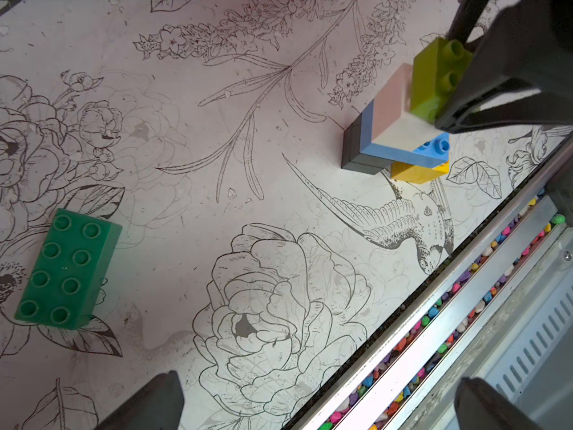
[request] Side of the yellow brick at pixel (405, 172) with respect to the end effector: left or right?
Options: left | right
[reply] right
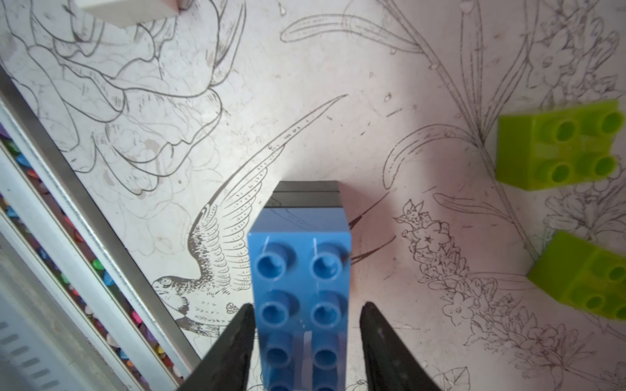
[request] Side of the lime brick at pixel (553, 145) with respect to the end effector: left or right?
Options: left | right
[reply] right
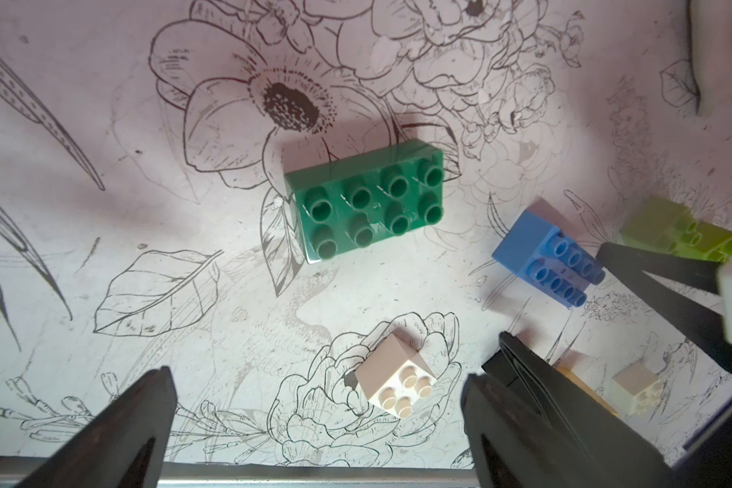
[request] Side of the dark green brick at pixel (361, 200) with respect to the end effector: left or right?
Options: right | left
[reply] right
